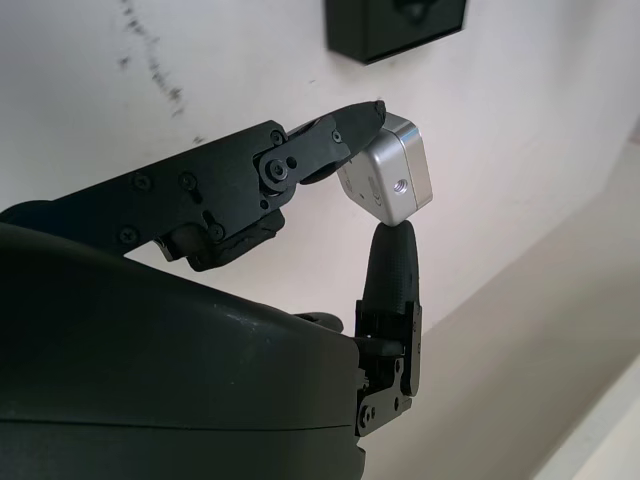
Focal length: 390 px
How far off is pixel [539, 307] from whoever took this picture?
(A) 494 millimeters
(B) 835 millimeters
(B)
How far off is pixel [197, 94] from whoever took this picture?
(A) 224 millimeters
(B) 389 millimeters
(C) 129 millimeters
(A)
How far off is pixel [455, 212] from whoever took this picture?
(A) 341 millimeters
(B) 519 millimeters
(B)
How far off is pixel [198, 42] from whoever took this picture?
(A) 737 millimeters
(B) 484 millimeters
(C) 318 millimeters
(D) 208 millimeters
(D)
